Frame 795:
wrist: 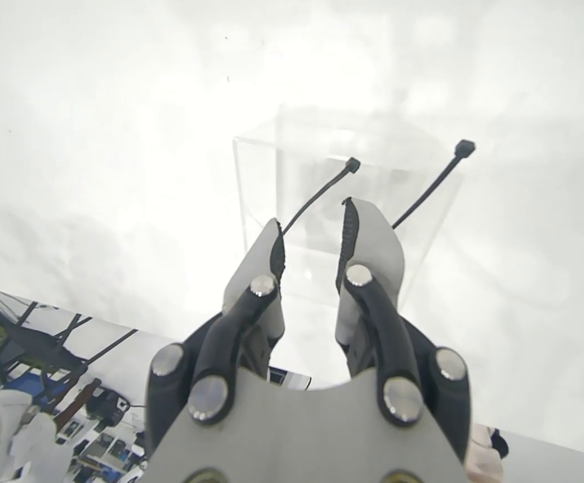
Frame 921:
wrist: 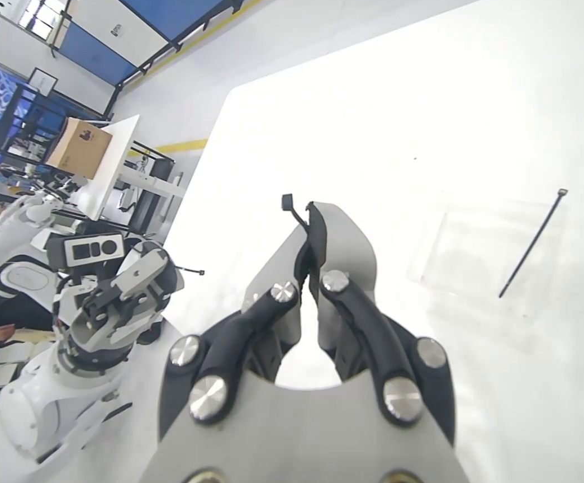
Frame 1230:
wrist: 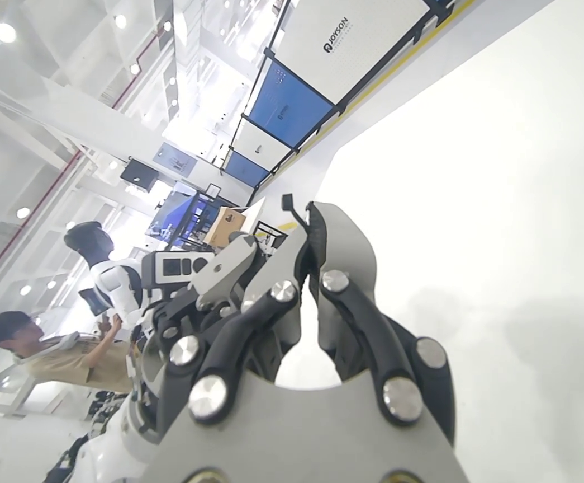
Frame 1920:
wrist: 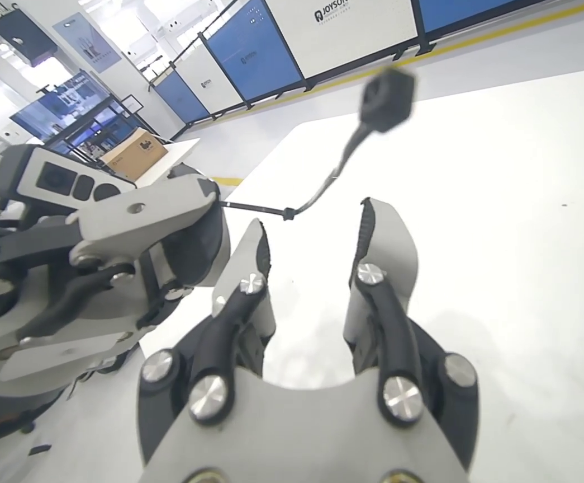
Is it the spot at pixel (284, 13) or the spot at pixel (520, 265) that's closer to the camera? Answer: spot at pixel (520, 265)
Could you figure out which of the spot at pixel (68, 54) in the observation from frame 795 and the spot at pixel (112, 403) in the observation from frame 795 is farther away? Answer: spot at pixel (112, 403) in the observation from frame 795
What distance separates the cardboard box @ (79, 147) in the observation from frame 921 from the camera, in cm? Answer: 147.6
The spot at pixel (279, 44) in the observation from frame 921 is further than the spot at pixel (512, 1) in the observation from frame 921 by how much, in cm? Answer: 145.8
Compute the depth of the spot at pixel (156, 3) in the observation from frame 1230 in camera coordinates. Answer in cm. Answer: 463.6
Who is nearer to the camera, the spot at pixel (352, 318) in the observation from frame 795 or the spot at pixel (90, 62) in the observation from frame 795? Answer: spot at pixel (352, 318) in the observation from frame 795
